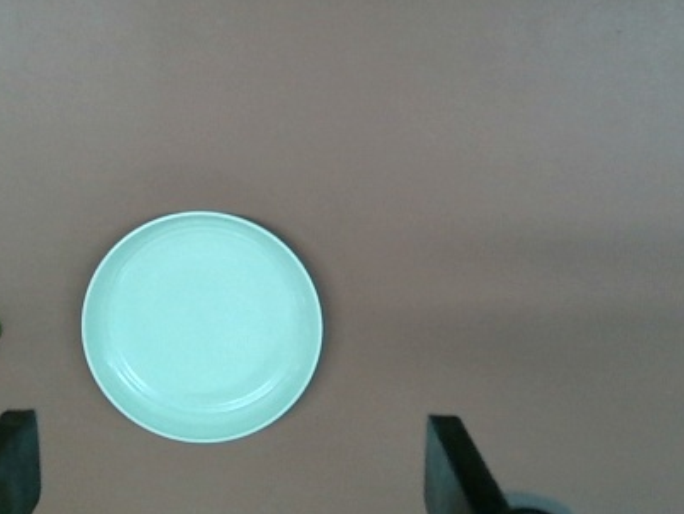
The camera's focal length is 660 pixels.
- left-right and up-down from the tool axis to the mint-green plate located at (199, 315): 6 centimeters left and 9 centimeters down.
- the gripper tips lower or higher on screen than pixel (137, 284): Lower.
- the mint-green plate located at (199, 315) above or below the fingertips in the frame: Above.
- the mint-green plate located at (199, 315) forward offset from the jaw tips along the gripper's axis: 39 centimeters.
